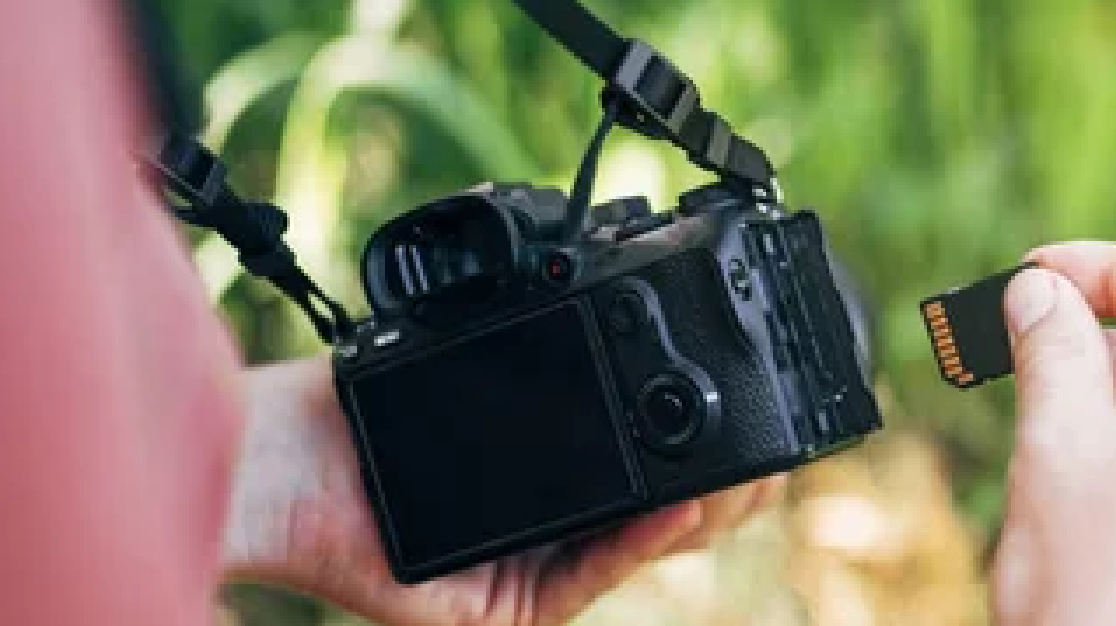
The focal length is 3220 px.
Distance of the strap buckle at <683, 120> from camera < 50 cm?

No.

